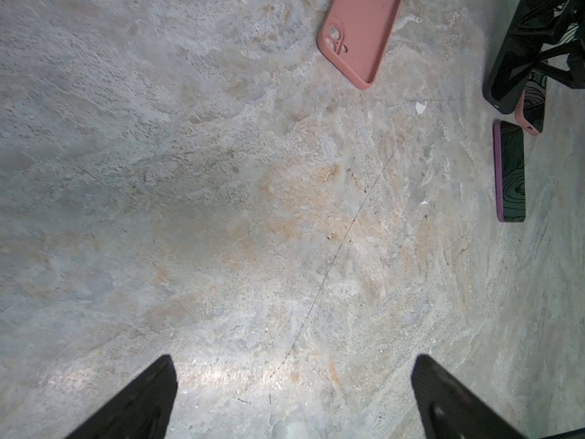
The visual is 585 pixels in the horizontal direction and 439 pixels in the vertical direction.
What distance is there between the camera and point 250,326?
202mm

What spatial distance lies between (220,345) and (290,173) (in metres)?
0.147

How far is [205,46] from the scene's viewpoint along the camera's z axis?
202 millimetres

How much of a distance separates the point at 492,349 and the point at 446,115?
1.040ft

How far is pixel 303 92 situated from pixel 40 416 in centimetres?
29.3

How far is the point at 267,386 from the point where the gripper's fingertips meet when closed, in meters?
0.138

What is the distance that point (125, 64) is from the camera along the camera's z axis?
17.7cm

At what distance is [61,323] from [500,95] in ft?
1.869

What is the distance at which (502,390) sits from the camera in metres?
0.356

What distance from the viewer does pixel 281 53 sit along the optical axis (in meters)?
0.233

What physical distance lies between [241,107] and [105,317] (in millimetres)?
178

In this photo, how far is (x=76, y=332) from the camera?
0.154m

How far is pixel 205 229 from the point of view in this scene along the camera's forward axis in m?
0.192

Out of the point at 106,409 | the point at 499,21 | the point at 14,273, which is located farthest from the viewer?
the point at 499,21

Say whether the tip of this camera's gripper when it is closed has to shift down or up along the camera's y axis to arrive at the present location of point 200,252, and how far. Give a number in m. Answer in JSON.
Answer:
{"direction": "up", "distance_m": 0.029}

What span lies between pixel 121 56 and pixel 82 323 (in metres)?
0.171

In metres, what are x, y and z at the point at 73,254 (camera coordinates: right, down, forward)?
(-0.140, 0.021, 0.156)

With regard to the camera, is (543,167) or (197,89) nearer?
(197,89)

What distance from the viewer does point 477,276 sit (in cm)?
34.6

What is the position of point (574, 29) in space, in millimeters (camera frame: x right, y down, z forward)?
(349, -220, 312)

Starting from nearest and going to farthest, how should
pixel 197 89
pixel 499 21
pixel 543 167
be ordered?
pixel 197 89
pixel 499 21
pixel 543 167

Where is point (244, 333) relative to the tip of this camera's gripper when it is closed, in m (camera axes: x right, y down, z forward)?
(-0.038, 0.034, 0.107)

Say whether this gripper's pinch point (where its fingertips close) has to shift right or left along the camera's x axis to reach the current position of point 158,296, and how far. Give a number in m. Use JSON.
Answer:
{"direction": "left", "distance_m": 0.095}

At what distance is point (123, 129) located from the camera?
173mm

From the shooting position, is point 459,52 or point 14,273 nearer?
point 14,273

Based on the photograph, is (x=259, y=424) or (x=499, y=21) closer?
(x=259, y=424)

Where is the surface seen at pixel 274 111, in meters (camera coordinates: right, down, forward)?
(-0.017, -0.091, 0.225)
